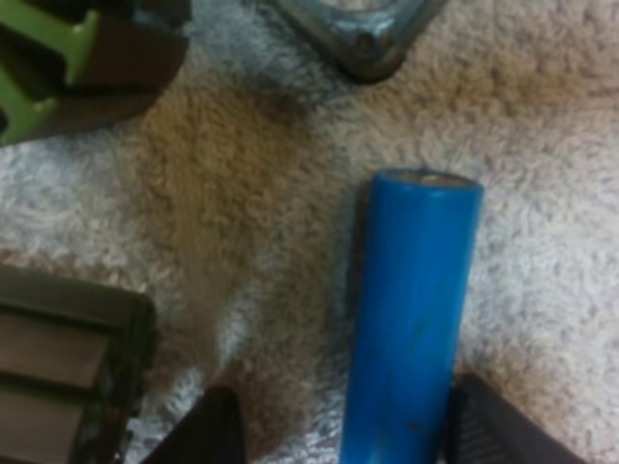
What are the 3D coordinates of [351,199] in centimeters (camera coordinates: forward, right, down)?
(10.1, 0.5, -0.8)

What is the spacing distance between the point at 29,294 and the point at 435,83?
72mm

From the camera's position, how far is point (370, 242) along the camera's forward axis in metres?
0.09

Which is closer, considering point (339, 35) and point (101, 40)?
point (101, 40)

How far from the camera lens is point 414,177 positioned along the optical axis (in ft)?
0.30

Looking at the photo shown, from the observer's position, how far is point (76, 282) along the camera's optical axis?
9.7cm

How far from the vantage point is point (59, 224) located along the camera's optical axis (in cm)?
10.2

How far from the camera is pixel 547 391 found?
0.350 feet

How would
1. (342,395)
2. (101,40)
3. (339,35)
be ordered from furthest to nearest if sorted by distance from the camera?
(342,395) → (339,35) → (101,40)

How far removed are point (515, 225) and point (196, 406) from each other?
2.40 inches

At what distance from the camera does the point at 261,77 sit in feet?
0.31

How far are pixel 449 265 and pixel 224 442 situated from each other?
45 millimetres

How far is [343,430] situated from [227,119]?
0.06 metres

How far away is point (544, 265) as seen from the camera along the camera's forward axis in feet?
0.33

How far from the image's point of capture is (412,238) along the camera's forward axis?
87 mm

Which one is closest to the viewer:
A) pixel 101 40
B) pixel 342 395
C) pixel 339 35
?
pixel 101 40

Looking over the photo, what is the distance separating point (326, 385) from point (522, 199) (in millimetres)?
48

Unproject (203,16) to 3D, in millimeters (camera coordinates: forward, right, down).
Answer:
(93, -18, -36)

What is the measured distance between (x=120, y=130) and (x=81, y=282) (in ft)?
0.09

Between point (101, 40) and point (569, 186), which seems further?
point (569, 186)

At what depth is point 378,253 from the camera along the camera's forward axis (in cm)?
9.1

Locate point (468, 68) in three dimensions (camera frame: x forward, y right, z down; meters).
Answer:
(0.095, 0.024, -0.028)

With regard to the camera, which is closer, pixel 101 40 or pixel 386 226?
pixel 101 40
